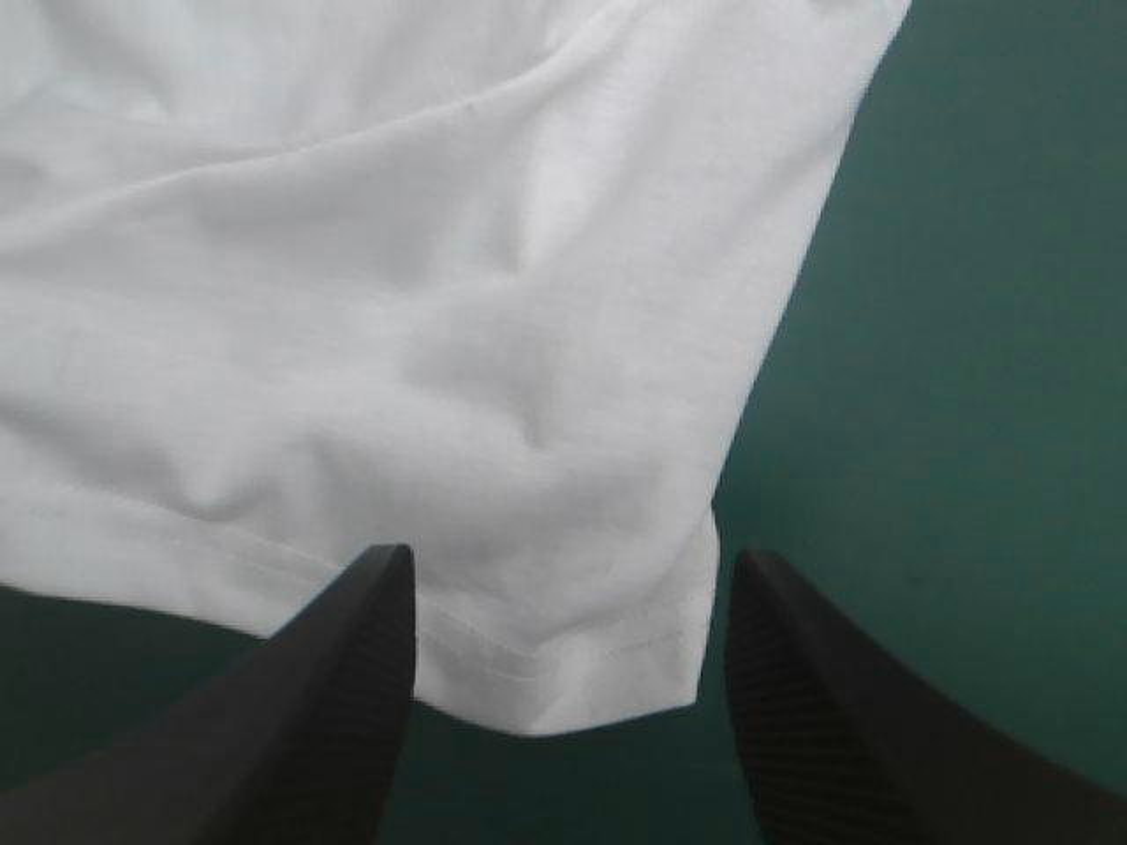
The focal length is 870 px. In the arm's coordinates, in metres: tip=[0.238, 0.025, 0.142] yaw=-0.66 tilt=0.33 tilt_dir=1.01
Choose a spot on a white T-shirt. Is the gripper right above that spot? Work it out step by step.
White T-shirt: at (428, 273)
Spot straight below the gripper: (576, 524)
Gap right in the image ≈ -0.032 m
Gap up in the image ≈ 0.052 m
Image right, in the arm's axes = (cos(yaw), sin(yaw)) = (cos(-0.66), sin(-0.66)) = (0.790, -0.613)
Image up, in the arm's axes = (-sin(yaw), cos(yaw)) = (0.613, 0.790)
Move = gap right × image right + gap up × image up = -0.032 × (0.790, -0.613) + 0.052 × (0.613, 0.790) = (0.007, 0.061) m
New position = tip + move = (0.238, 0.025) + (0.007, 0.061) = (0.245, 0.086) m
Length of the move = √(0.007² + 0.061²) = 0.061 m
Lined up (within 0.02 m)? 0.061 ≥ 0.02, so no
